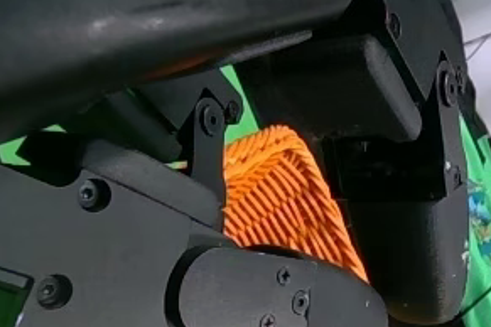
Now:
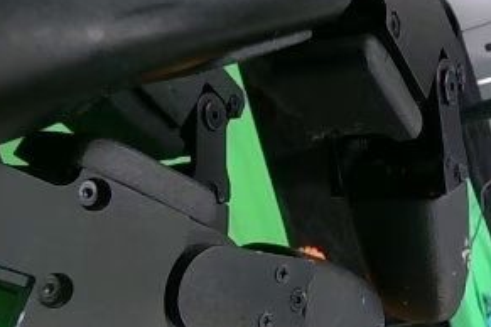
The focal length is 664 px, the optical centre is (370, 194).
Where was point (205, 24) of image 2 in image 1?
on the gripper
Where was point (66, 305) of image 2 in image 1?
on the gripper
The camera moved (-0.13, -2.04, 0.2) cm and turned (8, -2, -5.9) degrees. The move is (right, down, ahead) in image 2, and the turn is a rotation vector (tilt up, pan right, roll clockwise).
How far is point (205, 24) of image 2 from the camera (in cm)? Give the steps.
Match in image 1: it moves with the camera, so can't triangulate
Estimated depth ≈ 6.8 cm
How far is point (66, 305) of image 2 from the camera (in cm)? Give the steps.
Match in image 1: it moves with the camera, so can't triangulate
Estimated depth ≈ 8.4 cm
